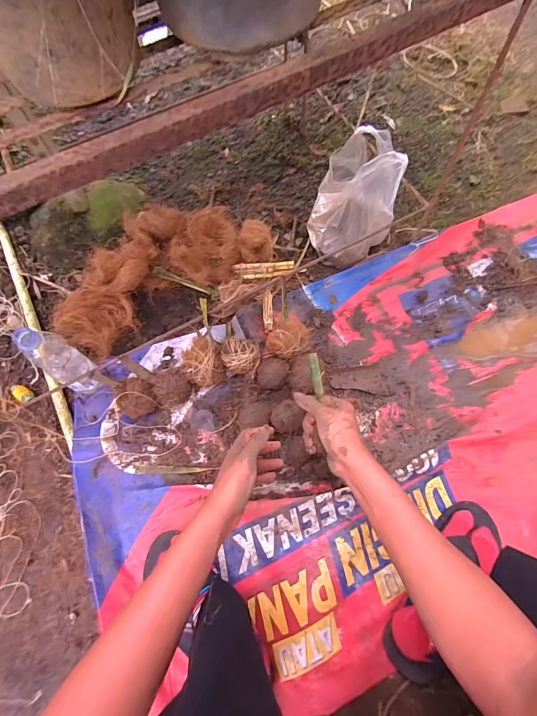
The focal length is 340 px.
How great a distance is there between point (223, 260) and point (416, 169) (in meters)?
0.642

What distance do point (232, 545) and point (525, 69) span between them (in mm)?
1705

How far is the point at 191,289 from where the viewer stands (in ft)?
2.659

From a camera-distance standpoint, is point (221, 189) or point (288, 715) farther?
point (221, 189)

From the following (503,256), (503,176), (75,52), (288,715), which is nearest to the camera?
(75,52)

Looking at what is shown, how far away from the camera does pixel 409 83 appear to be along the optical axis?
110.0 centimetres

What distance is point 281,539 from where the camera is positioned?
2.006 ft

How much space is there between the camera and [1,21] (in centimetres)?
25.7

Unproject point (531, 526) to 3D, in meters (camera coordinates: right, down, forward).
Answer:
(0.471, 0.302, 0.605)

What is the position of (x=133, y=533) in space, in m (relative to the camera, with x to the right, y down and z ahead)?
(-0.248, 0.323, 0.622)

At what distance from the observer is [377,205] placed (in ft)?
2.222

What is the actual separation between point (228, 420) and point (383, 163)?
583 mm

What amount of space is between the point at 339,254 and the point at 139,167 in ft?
2.113

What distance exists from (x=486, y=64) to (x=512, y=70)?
0.288ft

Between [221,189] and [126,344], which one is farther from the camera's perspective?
[221,189]

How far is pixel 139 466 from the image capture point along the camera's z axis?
66.1cm

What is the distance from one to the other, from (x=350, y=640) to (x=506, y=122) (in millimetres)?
1416

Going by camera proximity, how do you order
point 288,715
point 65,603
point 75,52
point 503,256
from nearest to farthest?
point 75,52
point 288,715
point 65,603
point 503,256

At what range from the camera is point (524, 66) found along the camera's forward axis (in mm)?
1151

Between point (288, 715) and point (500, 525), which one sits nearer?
point (288, 715)

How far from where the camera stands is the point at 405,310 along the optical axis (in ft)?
2.553

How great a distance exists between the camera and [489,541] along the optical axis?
56.7cm

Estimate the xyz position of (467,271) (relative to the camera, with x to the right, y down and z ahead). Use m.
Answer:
(0.485, -0.211, 0.824)
